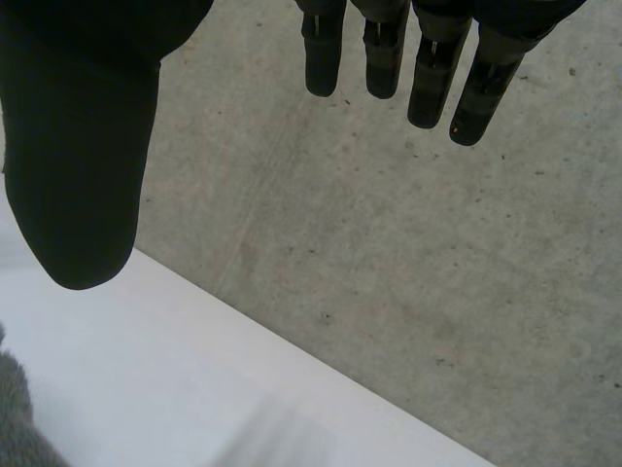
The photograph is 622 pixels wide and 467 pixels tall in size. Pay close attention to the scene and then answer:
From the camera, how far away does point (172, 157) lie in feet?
2.44

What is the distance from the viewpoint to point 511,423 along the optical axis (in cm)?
61.2

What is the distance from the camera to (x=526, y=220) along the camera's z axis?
59.0cm

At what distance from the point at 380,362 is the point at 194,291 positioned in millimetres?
362

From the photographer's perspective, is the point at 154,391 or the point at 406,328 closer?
the point at 154,391

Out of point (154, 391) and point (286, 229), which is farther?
point (286, 229)

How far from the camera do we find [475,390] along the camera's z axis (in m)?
0.62

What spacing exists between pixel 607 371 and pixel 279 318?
0.53 metres

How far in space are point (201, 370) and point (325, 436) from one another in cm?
19.3

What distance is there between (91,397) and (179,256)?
0.35 m

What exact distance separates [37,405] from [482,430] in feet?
2.07

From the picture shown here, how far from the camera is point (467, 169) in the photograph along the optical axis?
0.61 metres

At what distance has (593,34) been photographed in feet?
1.81

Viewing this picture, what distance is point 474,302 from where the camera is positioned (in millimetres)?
616

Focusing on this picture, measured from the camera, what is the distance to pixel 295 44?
669mm

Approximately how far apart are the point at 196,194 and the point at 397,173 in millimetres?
375

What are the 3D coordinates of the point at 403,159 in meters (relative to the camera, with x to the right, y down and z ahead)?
(0.159, -0.118, 0.633)

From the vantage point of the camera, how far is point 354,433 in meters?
0.55

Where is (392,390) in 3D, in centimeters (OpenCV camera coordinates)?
(14.6, 27.7, 65.9)

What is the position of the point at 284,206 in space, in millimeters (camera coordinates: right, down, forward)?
(-42, -42, 690)

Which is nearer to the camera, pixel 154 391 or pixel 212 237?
pixel 154 391
